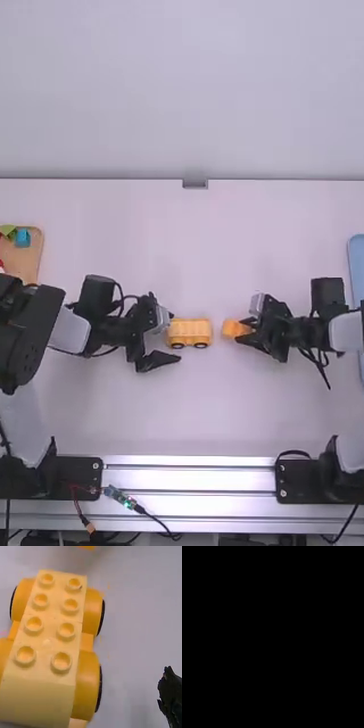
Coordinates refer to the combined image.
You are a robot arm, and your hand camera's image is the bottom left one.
How far is the yellow car at (47, 641) in front of your fingers, counting only the gripper's forward direction? (in centimeters)
0.9 cm
how far left right up down to get on the yellow car at (47, 641)
(in centimeters)
left by 0.9 cm, then up by 1.9 cm
